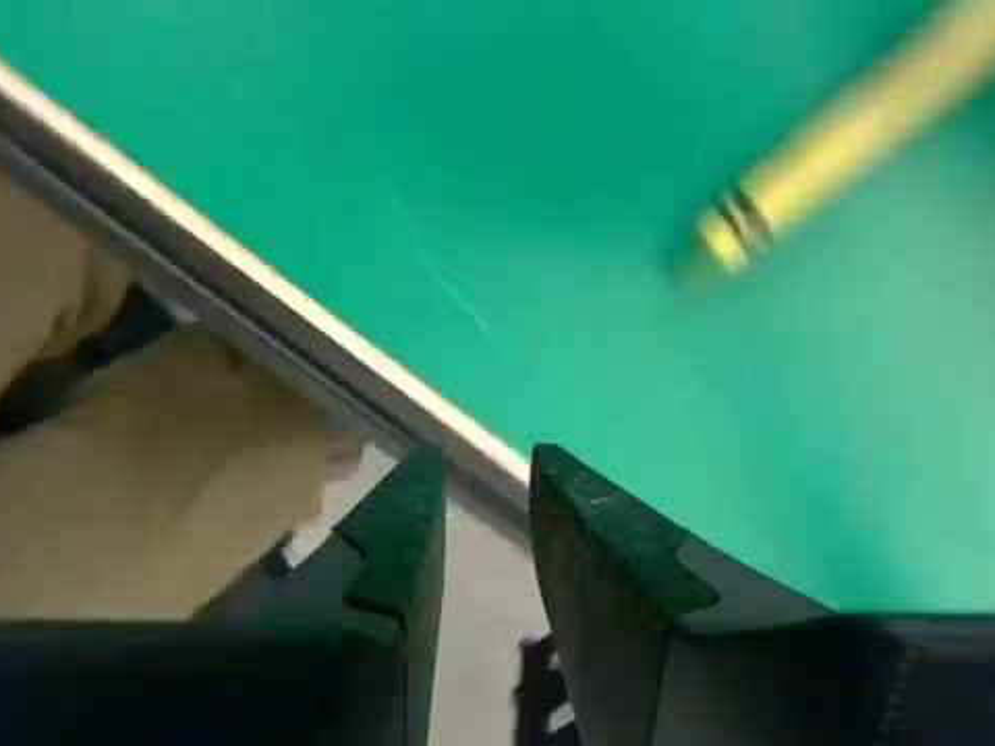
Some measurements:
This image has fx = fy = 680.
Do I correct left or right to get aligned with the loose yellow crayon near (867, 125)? right
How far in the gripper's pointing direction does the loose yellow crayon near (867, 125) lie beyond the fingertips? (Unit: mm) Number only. 42
